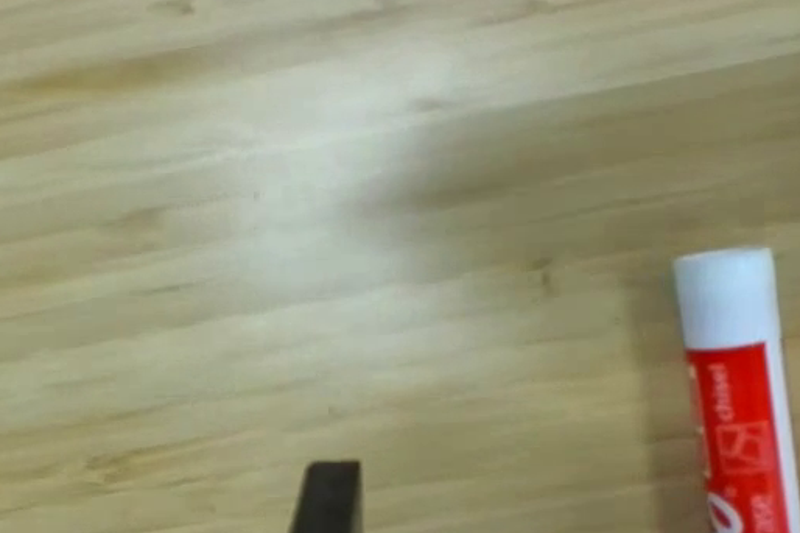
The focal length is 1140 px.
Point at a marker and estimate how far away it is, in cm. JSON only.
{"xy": [724, 279], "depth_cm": 20.2}
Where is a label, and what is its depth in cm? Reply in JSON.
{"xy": [732, 370], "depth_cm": 20.4}
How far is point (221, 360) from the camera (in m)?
0.22
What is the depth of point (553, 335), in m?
0.22
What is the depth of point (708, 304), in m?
0.20
